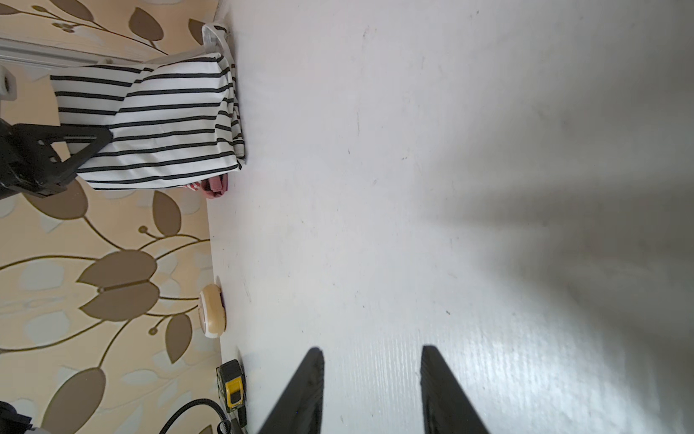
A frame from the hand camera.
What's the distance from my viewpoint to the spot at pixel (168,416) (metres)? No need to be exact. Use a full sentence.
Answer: The camera is separated from the spot at pixel (168,416) by 0.79 metres.
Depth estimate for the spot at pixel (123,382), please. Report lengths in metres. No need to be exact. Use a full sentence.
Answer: The z-distance from the camera to the spot at pixel (123,382) is 0.73 metres.
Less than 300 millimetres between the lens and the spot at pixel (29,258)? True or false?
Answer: false
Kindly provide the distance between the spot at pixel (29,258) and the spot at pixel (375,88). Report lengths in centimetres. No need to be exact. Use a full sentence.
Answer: Measured in 3D, the distance from the spot at pixel (29,258) to the spot at pixel (375,88) is 85 centimetres.
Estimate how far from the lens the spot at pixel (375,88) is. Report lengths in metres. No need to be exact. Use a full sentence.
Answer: The spot at pixel (375,88) lies at roughly 0.15 metres from the camera.
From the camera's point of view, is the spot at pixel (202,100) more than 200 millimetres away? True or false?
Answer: true
